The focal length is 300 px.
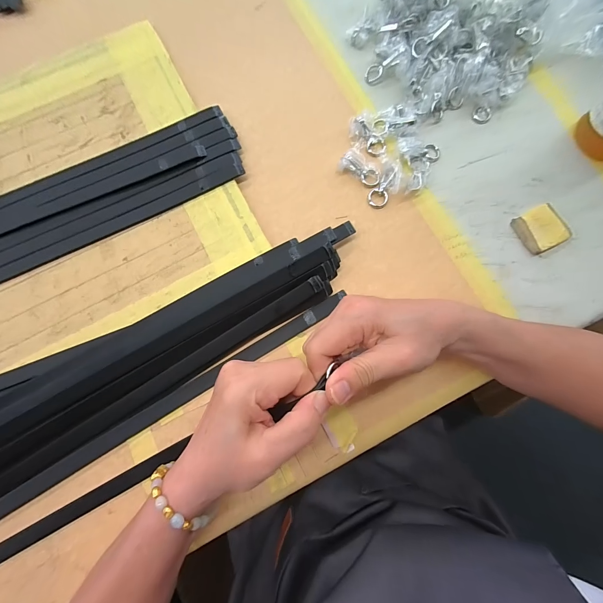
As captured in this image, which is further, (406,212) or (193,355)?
(406,212)

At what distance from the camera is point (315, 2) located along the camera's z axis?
39.3 centimetres

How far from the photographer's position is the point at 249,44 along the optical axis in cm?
38.1

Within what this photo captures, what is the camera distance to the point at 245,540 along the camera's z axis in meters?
0.420

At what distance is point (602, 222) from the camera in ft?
1.093

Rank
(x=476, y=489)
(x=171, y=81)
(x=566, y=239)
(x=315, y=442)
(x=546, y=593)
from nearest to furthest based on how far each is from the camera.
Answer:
1. (x=546, y=593)
2. (x=315, y=442)
3. (x=566, y=239)
4. (x=171, y=81)
5. (x=476, y=489)

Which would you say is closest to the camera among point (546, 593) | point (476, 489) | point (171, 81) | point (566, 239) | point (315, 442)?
point (546, 593)

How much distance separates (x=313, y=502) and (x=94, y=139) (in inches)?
19.83

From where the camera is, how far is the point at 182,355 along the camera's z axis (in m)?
0.296

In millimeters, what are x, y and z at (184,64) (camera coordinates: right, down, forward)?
(-144, -292, 370)

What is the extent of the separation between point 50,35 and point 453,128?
0.524 meters

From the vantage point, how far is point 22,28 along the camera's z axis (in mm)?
384

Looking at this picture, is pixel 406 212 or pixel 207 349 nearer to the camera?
pixel 207 349

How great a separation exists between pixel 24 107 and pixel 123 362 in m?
0.334

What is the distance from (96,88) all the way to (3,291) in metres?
0.257

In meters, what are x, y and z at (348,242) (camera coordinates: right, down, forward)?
(0.052, -0.065, 0.331)

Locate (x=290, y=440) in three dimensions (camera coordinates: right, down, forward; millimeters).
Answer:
(-7, 88, 191)

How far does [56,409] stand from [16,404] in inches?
1.34

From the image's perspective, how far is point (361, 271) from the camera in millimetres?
327

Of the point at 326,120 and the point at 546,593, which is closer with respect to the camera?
the point at 546,593

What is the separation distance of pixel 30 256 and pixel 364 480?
464 millimetres

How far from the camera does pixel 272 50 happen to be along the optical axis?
1.247ft

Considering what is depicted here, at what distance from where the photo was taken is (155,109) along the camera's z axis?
355 millimetres
